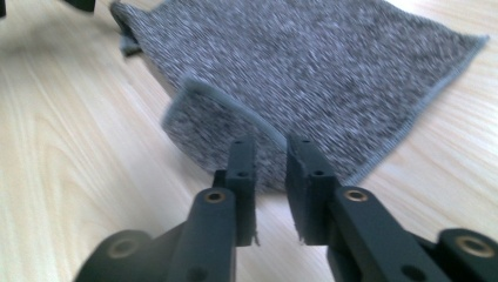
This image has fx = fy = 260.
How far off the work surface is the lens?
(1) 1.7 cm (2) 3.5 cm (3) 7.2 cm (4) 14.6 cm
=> (4)
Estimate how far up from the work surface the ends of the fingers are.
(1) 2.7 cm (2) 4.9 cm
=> (2)
